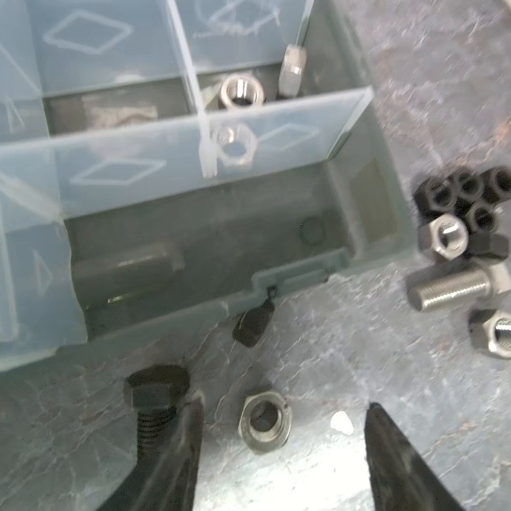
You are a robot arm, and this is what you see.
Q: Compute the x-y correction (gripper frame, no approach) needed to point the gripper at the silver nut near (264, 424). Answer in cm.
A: You'd move 0.8 cm to the left and 4.6 cm down.
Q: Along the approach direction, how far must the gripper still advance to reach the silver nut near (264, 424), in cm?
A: Approx. 2.8 cm.
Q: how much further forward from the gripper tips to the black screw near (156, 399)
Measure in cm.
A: Still 1.6 cm.
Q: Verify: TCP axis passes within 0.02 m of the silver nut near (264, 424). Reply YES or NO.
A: NO.
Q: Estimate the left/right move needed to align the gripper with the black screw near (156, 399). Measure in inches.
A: Looks like 2.0 in to the left.
